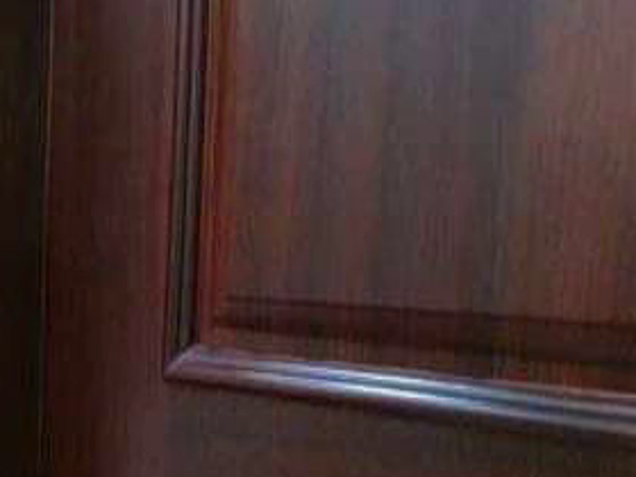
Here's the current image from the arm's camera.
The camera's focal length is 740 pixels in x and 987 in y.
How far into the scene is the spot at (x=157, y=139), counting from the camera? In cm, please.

53.9

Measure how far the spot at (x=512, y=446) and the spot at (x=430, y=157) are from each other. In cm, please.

13.4

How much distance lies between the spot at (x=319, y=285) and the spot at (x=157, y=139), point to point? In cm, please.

15.0

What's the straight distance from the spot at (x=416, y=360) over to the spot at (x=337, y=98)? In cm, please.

13.3

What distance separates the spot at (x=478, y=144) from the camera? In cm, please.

45.1

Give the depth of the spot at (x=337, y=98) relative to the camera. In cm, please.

48.8

